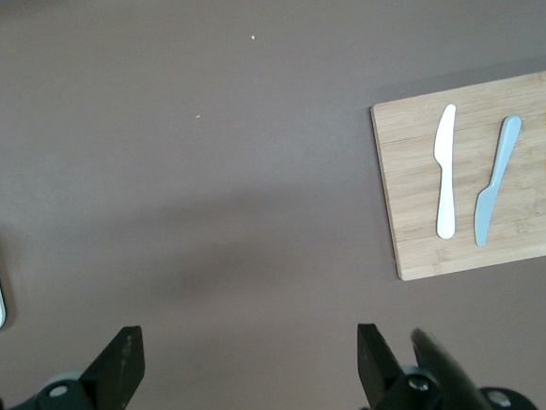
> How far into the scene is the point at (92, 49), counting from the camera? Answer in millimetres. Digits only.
478
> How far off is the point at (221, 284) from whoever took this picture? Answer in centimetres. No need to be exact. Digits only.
51
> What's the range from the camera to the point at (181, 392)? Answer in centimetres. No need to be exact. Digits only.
52
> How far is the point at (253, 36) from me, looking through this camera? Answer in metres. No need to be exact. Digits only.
0.47
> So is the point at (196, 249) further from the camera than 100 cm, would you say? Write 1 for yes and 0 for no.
0
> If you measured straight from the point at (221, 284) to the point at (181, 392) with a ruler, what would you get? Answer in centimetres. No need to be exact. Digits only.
17
